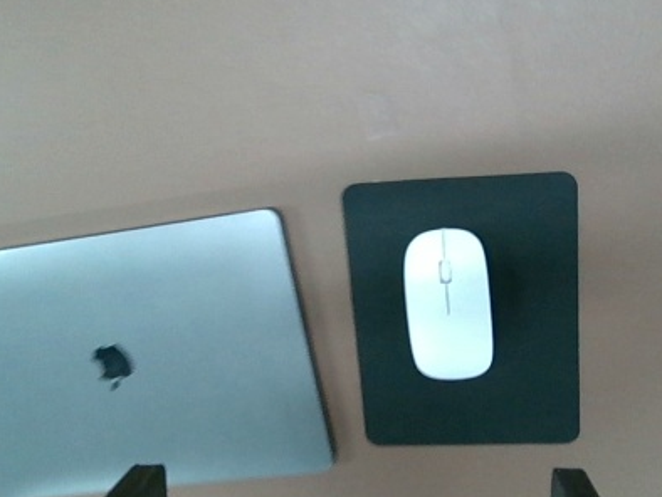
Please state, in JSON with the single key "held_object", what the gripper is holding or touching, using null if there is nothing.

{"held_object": null}

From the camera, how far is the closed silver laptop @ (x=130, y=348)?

~51.9 centimetres

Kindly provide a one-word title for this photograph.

Workspace

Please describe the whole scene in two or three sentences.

A closed silver laptop bearing a dark apple-shaped logo lies on a plain brownish surface, partly cut off by the left edge of the photo. To its right, a white computer mouse rests on a dark rectangular mat with rounded corners. Two dark tips, apparently those of the gripper, are visible at the bottom edge.

